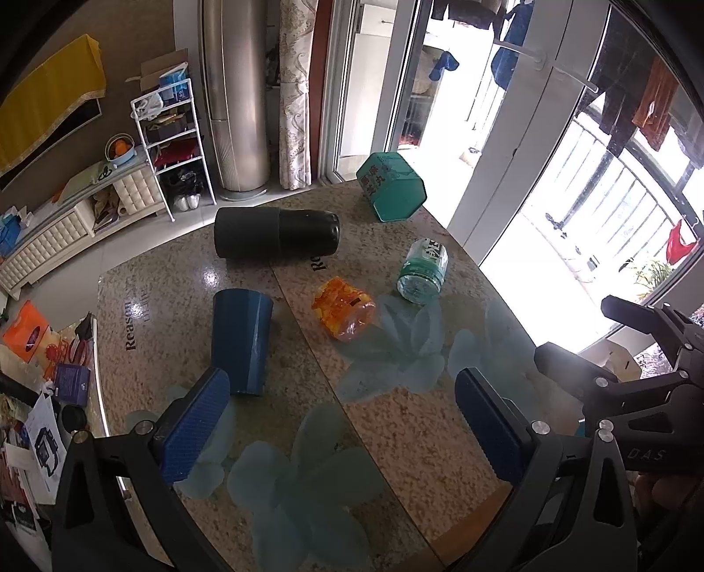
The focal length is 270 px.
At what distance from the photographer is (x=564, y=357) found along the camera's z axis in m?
0.100

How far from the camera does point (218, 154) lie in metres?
1.329

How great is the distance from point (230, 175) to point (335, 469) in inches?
64.94

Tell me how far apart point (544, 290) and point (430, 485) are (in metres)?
1.789

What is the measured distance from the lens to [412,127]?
171.1cm

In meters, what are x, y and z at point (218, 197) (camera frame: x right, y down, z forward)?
(-0.826, -0.609, 1.523)

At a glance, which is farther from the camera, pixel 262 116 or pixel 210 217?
pixel 210 217

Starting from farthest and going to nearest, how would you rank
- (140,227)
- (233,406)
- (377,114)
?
(140,227)
(377,114)
(233,406)

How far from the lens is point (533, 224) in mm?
1878

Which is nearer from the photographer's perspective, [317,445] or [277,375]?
[317,445]

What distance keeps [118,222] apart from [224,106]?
1.011 meters

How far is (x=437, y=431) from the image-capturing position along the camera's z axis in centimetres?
29.6

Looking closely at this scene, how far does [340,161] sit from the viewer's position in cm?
166.3

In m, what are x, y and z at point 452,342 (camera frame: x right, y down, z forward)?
(0.154, 0.071, 0.365)

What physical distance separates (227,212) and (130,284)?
22.3 cm

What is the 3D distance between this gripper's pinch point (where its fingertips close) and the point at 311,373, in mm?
207

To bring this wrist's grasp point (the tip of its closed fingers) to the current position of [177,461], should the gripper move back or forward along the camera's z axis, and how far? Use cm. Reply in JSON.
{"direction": "back", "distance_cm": 6.9}

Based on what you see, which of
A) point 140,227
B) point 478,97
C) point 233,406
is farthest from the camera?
point 478,97

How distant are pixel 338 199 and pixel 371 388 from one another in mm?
350

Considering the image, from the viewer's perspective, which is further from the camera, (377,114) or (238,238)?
(377,114)

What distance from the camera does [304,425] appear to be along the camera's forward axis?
0.941 ft

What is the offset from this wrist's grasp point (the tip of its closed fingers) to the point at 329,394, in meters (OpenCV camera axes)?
(-0.020, 0.088, 0.181)

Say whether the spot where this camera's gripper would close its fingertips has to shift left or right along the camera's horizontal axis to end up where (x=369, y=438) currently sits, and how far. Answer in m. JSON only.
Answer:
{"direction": "right", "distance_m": 0.027}

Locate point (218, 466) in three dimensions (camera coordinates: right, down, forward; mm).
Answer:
(-151, 205, 243)

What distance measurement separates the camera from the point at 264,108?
1.233 metres

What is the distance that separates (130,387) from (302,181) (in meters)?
1.549

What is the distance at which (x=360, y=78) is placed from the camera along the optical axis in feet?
3.925
